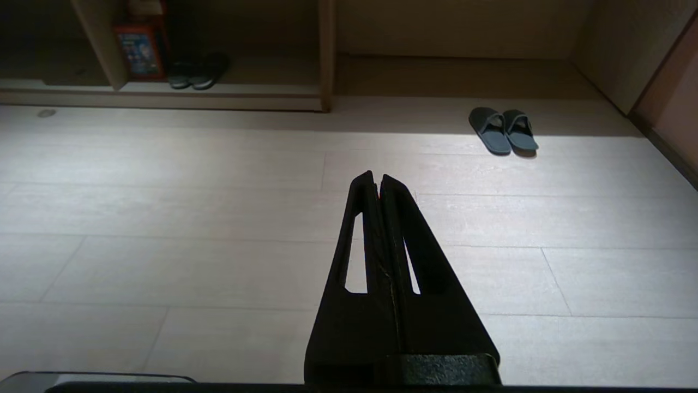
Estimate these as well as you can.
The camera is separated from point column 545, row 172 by 1.16 metres.
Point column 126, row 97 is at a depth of 1.35 metres.
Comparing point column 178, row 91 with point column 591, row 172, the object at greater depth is point column 178, row 91.
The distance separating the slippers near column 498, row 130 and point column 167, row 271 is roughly 1.17 metres.
